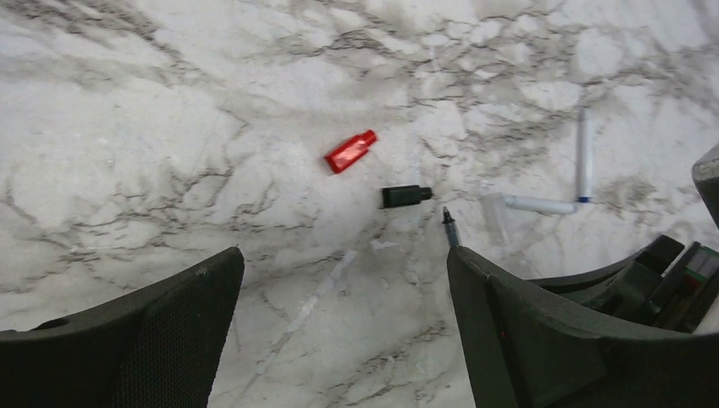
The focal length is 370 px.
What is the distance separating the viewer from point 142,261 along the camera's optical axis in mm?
186

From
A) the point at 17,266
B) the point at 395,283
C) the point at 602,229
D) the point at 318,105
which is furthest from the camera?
the point at 602,229

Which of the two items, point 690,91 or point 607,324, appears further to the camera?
point 690,91

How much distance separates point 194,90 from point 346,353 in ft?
0.577

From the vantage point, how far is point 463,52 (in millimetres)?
271

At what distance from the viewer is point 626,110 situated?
35.4cm

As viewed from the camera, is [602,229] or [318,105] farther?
[602,229]

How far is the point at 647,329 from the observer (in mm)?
66

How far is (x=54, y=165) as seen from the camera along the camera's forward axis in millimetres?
171

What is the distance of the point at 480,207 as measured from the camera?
0.277 meters

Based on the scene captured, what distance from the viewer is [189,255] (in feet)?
0.639

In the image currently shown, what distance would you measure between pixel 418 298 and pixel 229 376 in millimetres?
126

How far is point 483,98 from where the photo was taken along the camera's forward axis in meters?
0.279

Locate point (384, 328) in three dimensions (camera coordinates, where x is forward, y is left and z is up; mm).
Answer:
(242, -17, -82)

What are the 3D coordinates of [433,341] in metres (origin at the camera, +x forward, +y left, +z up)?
(0.258, -0.052, -0.096)

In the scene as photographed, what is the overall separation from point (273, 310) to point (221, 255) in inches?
3.65

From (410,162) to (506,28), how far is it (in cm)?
14.1

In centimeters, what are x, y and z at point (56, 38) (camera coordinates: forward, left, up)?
(17.3, 14.0, 7.7)

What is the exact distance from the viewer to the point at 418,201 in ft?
0.791

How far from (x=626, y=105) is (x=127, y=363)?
43.3 cm

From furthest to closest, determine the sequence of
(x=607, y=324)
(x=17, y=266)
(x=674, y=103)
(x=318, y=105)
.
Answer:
(x=674, y=103) → (x=318, y=105) → (x=17, y=266) → (x=607, y=324)

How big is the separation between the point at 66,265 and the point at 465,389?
0.259 meters

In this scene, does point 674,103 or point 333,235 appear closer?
point 333,235
